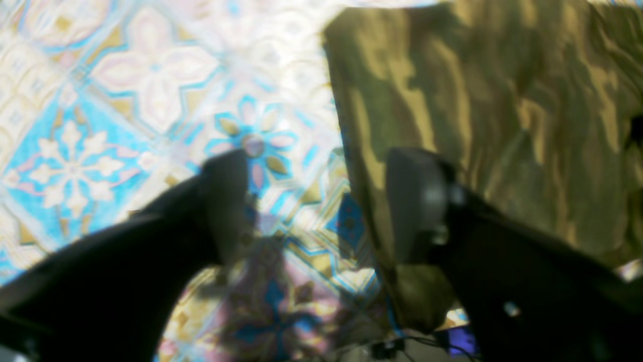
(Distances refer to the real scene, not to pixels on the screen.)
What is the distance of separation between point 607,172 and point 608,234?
0.153 ft

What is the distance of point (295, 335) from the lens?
0.639 feet

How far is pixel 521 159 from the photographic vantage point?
0.660 feet

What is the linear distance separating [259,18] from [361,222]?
0.17 meters

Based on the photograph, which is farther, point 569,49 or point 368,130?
point 569,49

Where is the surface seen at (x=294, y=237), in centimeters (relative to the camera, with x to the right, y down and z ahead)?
(-2.3, 3.9, 19.9)

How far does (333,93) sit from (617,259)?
0.25 meters

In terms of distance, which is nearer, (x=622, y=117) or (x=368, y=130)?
(x=368, y=130)

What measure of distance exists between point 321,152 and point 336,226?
0.06m

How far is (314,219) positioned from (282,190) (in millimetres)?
32

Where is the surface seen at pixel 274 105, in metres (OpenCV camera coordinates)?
(-0.039, -0.058, 0.201)

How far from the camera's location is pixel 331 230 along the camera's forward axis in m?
0.20

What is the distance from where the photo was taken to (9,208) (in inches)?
7.14

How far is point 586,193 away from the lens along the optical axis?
0.20 metres

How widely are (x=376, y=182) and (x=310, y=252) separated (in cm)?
7.2

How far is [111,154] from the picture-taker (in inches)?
7.48

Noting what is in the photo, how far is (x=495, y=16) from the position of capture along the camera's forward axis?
20.9 centimetres

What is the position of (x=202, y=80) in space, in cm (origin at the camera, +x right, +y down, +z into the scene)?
(-9.0, -7.5, 19.8)

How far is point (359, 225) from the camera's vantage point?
20.4 cm

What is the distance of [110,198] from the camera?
18.8 centimetres
